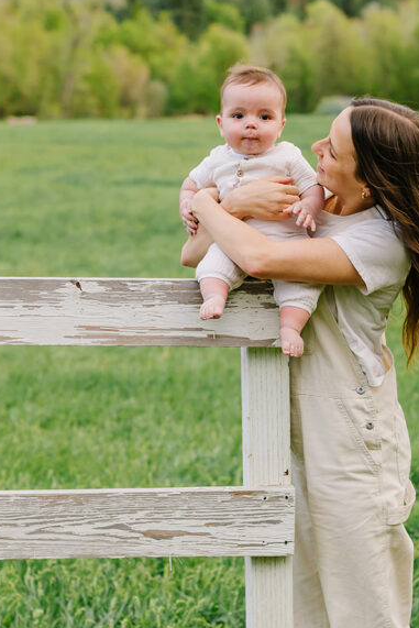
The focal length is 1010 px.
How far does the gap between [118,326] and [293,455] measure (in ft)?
2.11

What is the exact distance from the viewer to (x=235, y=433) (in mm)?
6566

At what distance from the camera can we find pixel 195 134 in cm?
3258

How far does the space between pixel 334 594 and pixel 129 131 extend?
33197mm

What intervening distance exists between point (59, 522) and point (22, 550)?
12 cm

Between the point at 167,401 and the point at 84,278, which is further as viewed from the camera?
the point at 167,401

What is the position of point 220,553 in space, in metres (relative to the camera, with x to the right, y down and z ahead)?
(0.03, 0.65, 2.74)

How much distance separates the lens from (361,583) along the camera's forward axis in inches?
110

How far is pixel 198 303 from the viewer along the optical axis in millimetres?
2719

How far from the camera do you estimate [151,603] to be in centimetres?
415

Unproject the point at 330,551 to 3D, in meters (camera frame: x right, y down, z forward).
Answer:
(0.34, 0.67, 2.82)

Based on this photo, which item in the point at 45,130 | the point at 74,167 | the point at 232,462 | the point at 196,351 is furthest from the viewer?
the point at 45,130

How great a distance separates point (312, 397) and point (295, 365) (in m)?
0.11

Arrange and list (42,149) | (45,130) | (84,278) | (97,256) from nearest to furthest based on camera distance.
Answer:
(84,278)
(97,256)
(42,149)
(45,130)

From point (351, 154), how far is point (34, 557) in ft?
4.57

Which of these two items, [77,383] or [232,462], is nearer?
[232,462]

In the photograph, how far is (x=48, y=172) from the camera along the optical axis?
76.9 ft

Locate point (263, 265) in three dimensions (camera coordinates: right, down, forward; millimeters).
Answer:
(140, -125, 2617)

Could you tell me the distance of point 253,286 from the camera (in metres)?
2.75

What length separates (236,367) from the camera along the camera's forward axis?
8648 mm

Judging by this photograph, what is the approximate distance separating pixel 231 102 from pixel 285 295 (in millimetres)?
574

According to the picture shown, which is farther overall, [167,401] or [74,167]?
[74,167]

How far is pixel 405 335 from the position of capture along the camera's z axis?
3131 mm
